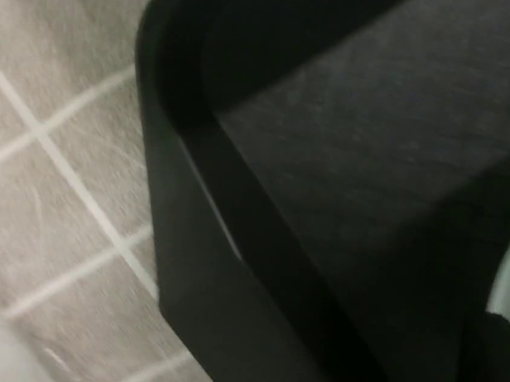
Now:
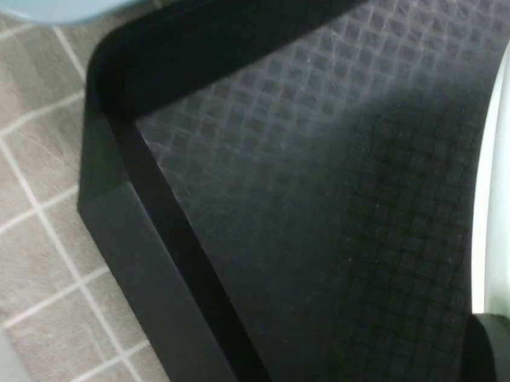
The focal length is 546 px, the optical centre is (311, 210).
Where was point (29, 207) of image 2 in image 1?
[107, 244]
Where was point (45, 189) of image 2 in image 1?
[129, 215]
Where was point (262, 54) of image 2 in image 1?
out of view
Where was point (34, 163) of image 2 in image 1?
[105, 175]
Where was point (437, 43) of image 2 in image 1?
out of view
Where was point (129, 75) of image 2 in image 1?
[242, 14]
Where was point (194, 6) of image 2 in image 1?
out of view
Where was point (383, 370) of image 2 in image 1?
out of view
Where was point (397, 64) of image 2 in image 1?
out of view
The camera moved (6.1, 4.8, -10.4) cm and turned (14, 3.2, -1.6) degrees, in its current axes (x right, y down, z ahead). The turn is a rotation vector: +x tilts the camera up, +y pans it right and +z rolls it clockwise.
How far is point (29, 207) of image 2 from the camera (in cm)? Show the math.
Match in image 1: (107, 244)
Lens distortion: small
Without the rotation = (107, 244) rotated by (-14, -3.2, 1.6) degrees = (58, 379)
Disparity in y = 379 - 207 = 172 px
Pixels from centre = 379 - 210 = 169 px
Depth = (focal length * move down - pixels from centre * move ahead) / disparity = (546 * 4.8 - 169 * (-10.4)) / 172 = (2620.8 - (-1757.6)) / 172 = 4378.4 / 172 = 25.5 cm
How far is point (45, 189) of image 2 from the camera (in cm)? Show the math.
Match in image 1: (129, 215)
Lens distortion: small
Without the rotation = (129, 215) rotated by (-14, -3.2, 1.6) degrees = (86, 347)
Disparity in y = 347 - 189 = 158 px
Pixels from centre = 347 - 210 = 137 px
Depth = (focal length * move down - pixels from centre * move ahead) / disparity = (546 * 4.8 - 137 * (-10.4)) / 158 = (2620.8 - (-1424.8)) / 158 = 4045.6 / 158 = 25.6 cm
